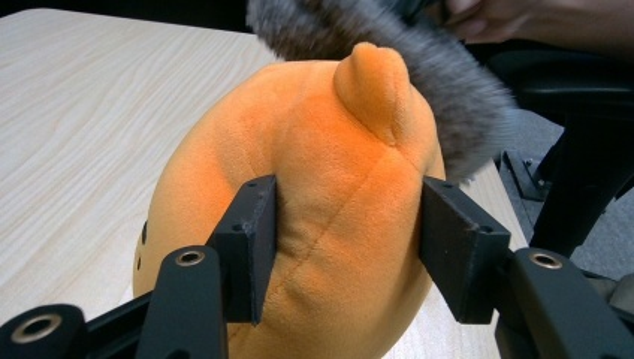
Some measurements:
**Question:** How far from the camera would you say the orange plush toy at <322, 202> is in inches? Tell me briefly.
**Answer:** Looks like 3.4 in.

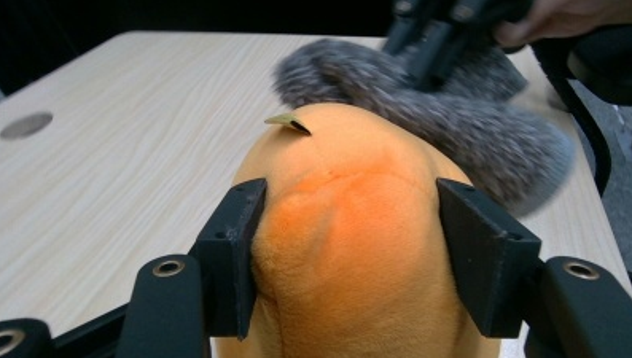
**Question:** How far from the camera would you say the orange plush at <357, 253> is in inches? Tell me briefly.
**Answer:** Looks like 3.1 in.

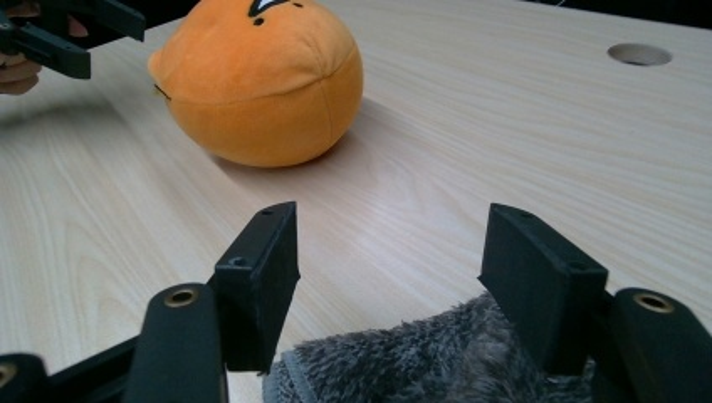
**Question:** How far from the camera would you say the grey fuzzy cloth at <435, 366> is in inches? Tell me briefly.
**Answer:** Looks like 5.4 in.

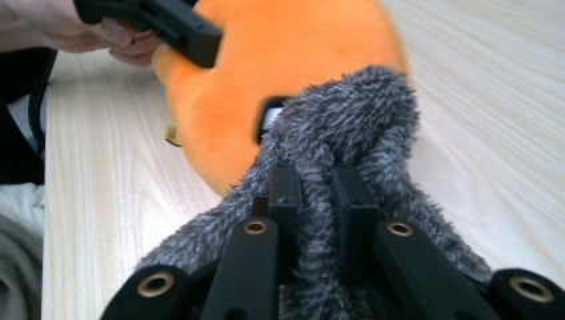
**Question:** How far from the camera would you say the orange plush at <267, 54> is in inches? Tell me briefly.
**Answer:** Looks like 5.5 in.

